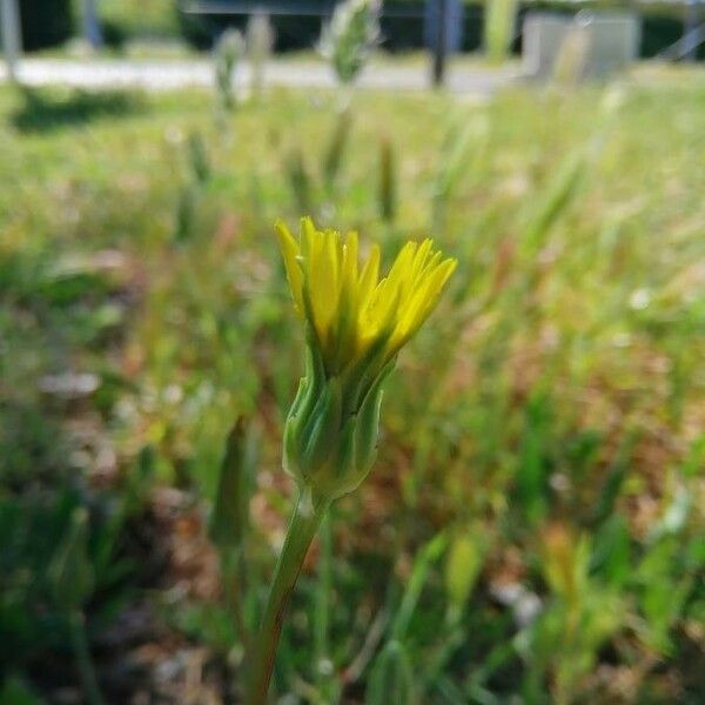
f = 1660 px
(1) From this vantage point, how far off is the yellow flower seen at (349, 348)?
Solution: 0.150m or so.
